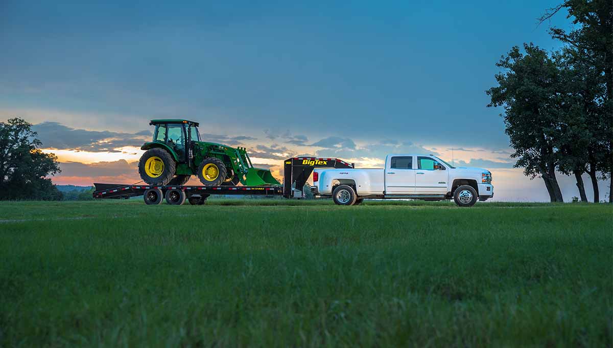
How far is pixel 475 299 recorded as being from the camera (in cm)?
433

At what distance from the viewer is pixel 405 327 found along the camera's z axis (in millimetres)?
3434

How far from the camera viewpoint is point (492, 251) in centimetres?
646

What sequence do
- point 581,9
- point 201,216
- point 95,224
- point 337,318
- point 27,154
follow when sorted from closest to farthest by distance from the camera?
point 337,318 < point 95,224 < point 201,216 < point 581,9 < point 27,154

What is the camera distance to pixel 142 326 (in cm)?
359

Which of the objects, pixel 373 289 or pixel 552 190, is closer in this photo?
pixel 373 289

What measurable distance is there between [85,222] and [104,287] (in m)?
6.98

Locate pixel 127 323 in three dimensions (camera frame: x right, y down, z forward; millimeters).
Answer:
(-1364, 1139, 3650)

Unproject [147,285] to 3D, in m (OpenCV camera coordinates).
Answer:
(-1.57, 1.10, 4.74)

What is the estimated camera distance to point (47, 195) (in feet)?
161

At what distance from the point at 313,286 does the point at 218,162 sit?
64.2 feet

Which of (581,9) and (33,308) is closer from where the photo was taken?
(33,308)

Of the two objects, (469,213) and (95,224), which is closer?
(95,224)

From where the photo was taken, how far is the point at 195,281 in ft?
16.0

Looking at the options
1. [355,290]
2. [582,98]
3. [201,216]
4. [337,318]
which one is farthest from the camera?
[582,98]

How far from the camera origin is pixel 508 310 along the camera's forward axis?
372 centimetres

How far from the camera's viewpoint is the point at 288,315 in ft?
12.2

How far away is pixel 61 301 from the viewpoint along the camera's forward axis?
441 cm

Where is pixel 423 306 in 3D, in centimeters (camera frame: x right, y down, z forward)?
(95, 107, 389)

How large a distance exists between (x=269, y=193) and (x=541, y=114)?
19405mm

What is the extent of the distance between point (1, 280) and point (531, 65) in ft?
110

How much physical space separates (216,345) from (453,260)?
3436mm

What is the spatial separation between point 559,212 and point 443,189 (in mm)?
7477
